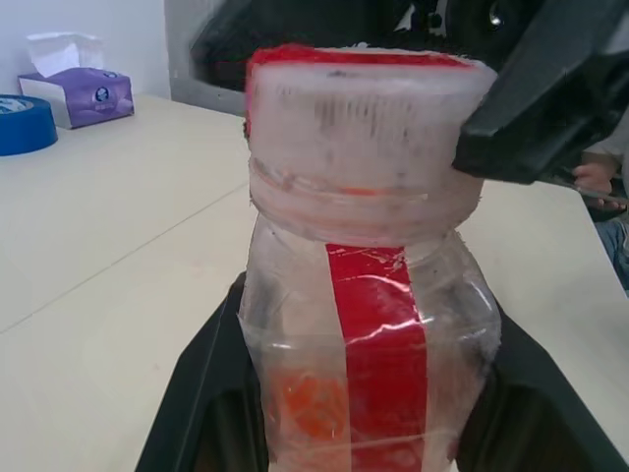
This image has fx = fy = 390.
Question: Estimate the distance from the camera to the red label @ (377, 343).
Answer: 6 cm

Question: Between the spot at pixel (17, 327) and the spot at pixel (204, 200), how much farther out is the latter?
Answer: 17 cm

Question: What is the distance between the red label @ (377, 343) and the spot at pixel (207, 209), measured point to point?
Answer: 35 cm

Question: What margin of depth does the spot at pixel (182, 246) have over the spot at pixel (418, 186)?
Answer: 27 cm

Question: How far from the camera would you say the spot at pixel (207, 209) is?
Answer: 38 cm

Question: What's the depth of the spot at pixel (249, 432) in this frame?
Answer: 6 cm

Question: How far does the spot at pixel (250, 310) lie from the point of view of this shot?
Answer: 7 cm

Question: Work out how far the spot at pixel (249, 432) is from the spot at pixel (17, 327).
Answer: 24 cm

